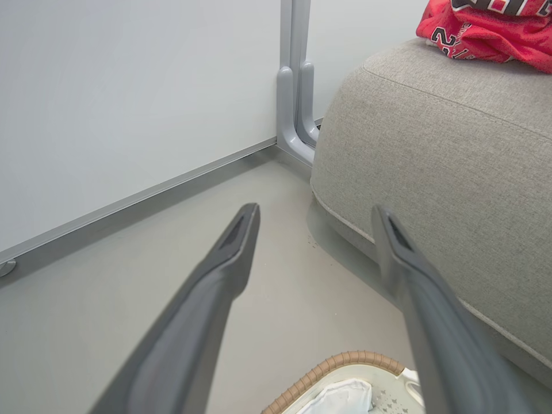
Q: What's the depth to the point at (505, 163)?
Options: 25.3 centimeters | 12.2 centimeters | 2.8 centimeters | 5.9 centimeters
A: 25.3 centimeters
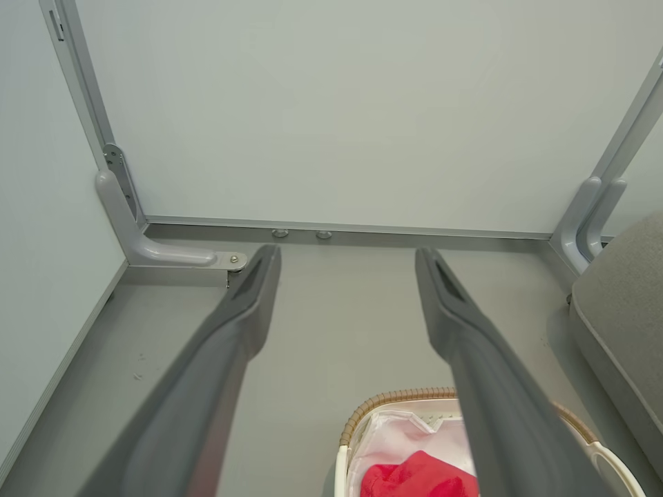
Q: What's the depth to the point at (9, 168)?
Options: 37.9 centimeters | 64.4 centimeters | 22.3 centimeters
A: 37.9 centimeters
